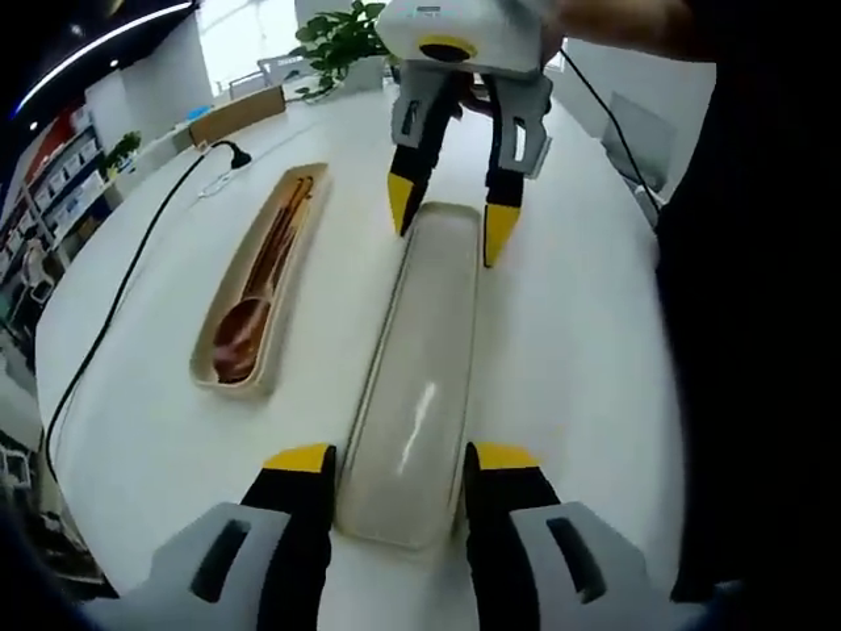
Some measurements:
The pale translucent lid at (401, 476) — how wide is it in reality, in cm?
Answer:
4.8 cm.
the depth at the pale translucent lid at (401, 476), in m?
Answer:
0.106 m.
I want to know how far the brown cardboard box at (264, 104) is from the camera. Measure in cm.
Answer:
53.8 cm.
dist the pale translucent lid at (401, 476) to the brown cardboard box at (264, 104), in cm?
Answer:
90.2 cm.
